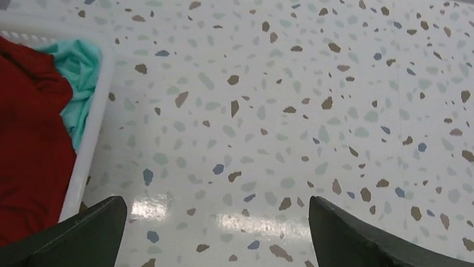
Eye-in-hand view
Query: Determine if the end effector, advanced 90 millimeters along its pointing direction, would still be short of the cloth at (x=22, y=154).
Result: Yes
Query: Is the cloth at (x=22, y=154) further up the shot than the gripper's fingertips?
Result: Yes
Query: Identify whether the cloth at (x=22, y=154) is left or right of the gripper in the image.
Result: Left
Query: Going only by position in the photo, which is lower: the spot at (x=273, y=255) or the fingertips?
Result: The spot at (x=273, y=255)
